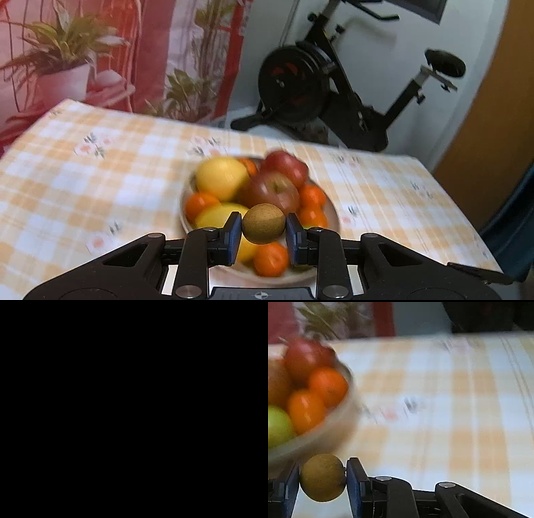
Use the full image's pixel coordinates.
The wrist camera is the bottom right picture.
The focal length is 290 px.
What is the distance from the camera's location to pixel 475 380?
0.320m

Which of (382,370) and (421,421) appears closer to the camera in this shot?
(421,421)

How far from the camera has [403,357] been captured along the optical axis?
38.2 cm

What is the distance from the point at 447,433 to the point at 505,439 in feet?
0.173

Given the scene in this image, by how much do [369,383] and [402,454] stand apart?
125 mm

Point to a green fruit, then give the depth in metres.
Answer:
(268, 429), 0.211 metres

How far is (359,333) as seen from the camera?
975 millimetres

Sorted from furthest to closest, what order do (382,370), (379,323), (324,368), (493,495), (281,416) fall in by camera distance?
(379,323) > (382,370) > (324,368) > (281,416) > (493,495)

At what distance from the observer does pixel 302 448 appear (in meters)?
0.228

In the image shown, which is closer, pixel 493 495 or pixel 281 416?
pixel 493 495

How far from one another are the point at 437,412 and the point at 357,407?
0.269ft

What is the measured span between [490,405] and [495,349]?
0.425ft

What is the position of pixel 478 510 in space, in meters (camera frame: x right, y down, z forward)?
(0.025, 0.030, 0.084)

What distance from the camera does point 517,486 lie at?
0.654ft

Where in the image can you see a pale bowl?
(336,425)

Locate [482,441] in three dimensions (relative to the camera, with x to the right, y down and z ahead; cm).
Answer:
(7.1, 2.7, 24.1)

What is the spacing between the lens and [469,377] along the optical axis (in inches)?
12.80

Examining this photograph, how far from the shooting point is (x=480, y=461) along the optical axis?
0.224 meters

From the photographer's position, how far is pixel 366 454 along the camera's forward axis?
0.241 m

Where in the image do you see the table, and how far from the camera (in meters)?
(492,421), 0.260 meters
